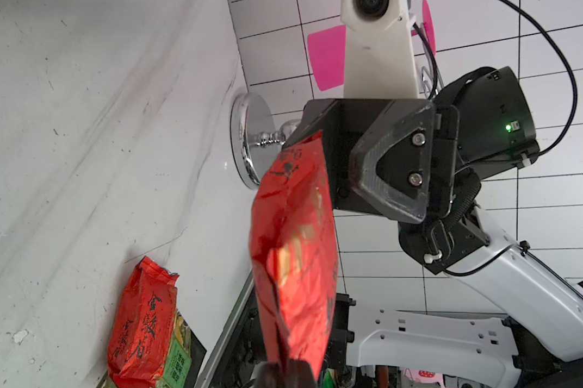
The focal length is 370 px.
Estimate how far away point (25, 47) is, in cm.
24.9
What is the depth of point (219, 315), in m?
0.470
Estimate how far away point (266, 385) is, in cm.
8.2
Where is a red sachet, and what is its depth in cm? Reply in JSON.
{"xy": [136, 352], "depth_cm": 29.2}
